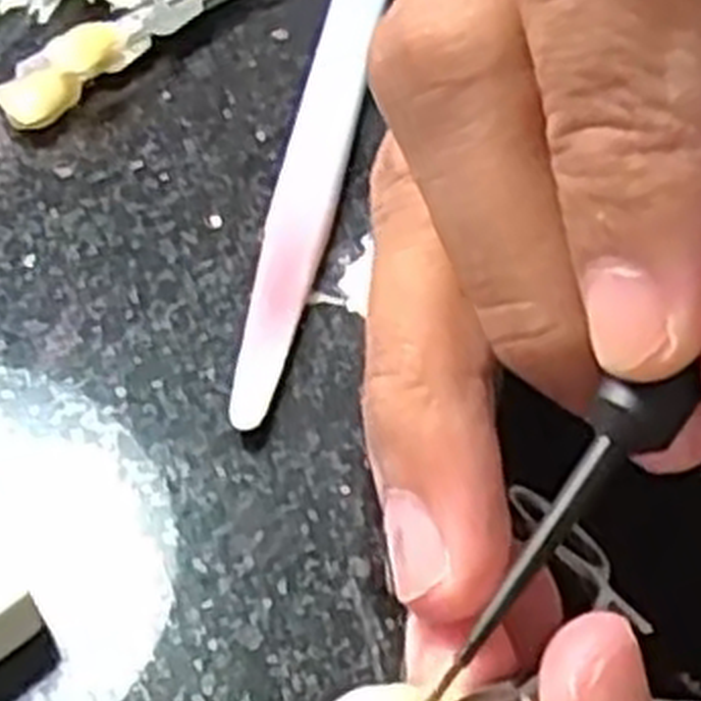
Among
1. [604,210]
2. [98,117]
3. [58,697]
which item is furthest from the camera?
[98,117]

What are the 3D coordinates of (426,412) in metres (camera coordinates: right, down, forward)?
(0.008, 0.007, 0.129)

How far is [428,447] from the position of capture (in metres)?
0.129

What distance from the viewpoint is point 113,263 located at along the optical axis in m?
0.177

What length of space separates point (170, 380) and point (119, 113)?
5.2cm

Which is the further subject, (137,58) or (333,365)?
(137,58)

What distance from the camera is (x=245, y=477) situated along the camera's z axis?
158 mm

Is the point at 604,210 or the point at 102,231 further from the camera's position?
the point at 102,231

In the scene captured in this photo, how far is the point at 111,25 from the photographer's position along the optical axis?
0.199m

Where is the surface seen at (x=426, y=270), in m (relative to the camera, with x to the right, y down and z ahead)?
(0.008, -0.009, 0.134)

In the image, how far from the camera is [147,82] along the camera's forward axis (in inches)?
7.79

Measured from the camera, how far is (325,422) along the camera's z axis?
163 mm

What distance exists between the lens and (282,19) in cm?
21.0

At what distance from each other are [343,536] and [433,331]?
0.034m

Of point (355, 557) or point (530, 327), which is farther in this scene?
point (355, 557)

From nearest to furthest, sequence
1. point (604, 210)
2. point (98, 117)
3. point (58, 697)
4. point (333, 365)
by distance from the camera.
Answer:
1. point (604, 210)
2. point (58, 697)
3. point (333, 365)
4. point (98, 117)

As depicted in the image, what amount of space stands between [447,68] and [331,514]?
62 mm

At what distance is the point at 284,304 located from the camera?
170 millimetres

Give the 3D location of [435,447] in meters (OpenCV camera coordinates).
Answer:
(0.009, 0.010, 0.129)

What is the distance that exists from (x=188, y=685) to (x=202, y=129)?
0.090m

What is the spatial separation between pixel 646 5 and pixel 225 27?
11.6cm

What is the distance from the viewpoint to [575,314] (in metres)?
0.119
